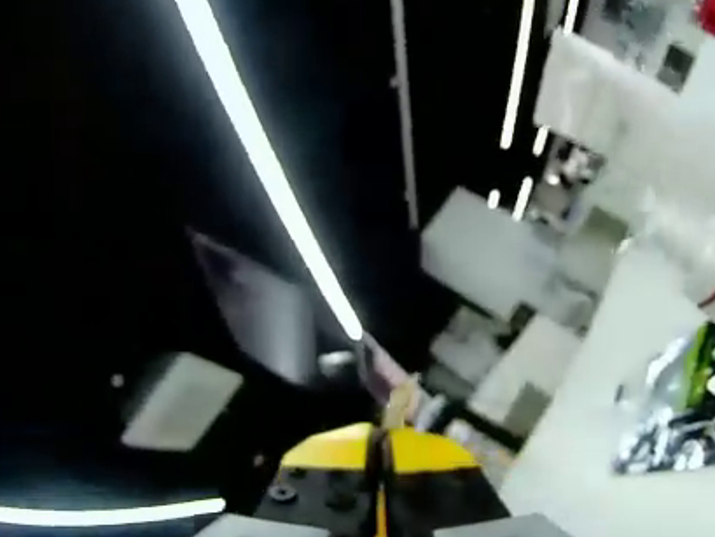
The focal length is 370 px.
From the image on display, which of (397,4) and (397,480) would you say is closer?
(397,480)

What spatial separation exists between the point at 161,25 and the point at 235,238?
1.62 meters

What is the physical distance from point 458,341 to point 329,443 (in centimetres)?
541.0

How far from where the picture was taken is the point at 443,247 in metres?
4.55

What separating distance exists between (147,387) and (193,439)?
95.5 centimetres

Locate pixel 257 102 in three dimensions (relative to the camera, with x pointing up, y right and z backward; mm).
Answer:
(1092, -674, -2226)

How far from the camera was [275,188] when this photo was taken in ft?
7.95

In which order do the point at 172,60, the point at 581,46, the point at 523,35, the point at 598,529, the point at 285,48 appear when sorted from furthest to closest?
the point at 523,35 > the point at 285,48 > the point at 172,60 > the point at 598,529 > the point at 581,46

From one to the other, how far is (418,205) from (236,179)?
101.49 inches

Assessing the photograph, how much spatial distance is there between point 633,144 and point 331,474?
0.18 metres

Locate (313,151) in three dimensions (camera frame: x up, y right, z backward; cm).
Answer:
(93.0, -35.7, -284.7)

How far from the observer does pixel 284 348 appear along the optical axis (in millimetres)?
1058

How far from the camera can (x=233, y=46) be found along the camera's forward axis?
1.83 meters

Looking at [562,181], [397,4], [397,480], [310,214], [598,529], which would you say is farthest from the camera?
[562,181]

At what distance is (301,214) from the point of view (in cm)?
274.9

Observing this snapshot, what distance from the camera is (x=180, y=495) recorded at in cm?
344.0

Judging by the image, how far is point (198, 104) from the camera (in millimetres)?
1897

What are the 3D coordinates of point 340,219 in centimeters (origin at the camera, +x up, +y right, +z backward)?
(47.1, -17.1, -355.8)

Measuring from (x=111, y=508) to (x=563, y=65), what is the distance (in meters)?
4.42

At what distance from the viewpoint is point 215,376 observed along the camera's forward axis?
113.31 inches

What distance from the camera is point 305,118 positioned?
2.59 meters

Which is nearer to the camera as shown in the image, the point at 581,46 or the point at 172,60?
the point at 581,46

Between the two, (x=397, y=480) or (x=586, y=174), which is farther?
(x=586, y=174)
